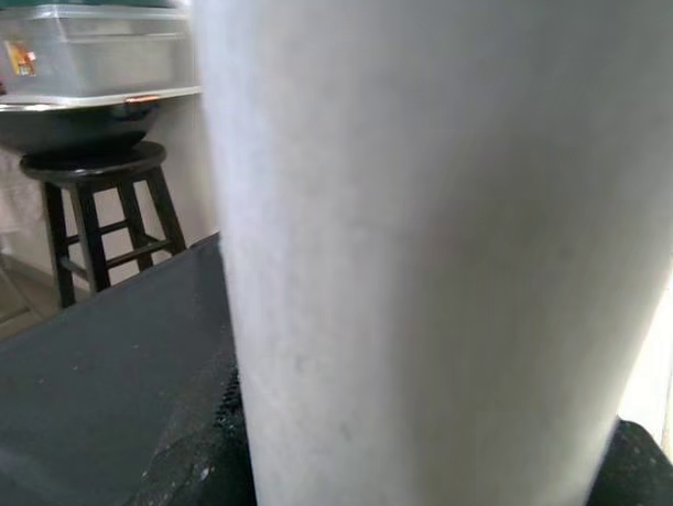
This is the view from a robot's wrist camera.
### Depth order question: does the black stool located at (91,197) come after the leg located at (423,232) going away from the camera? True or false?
True

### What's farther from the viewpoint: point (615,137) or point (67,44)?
Point (67,44)

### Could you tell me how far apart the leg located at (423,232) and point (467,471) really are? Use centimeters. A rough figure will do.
About 3 cm

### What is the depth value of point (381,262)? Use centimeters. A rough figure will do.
About 5 cm

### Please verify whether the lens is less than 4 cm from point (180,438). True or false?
False

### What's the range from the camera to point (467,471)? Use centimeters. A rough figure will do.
About 6 cm

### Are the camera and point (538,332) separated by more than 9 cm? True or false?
False

